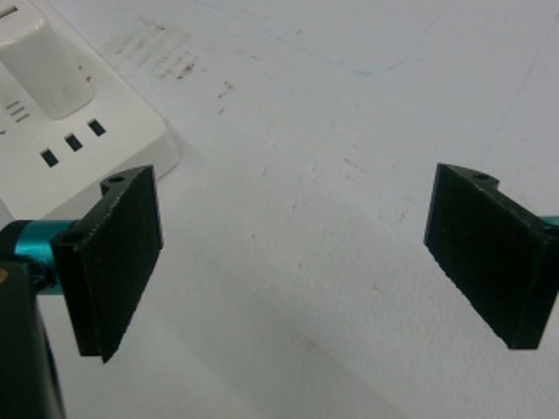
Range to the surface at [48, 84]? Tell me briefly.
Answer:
The surface at [48, 84] sits about 180 mm away.
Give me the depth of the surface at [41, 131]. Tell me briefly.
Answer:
I'd estimate 194 mm.
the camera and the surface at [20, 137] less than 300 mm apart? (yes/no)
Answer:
Yes
